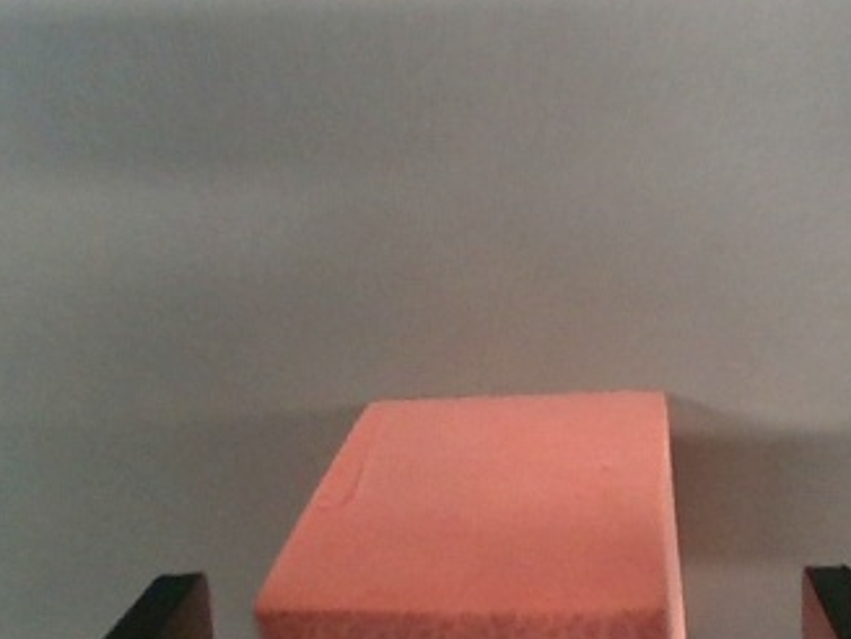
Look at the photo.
How far are the pincers' tips from the orange block?
~3.4 cm
